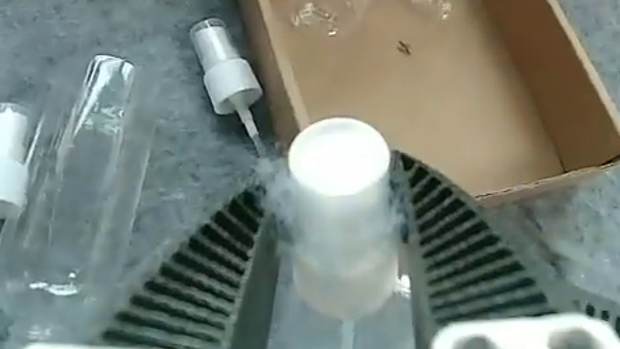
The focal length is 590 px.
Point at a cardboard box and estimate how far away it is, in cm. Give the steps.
Pixel: (494, 96)
Endpoints: (256, 59), (585, 56)
Size in the image = √((585 − 256)² + (59 − 56)²) = 329 px
Real size ≈ 15.5 cm
Distance = focal length × real size / size in the image = 590 × 15.5 / 329 = 27.8 cm
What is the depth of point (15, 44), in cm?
24.9
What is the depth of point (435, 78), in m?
0.29
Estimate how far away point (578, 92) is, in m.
0.29
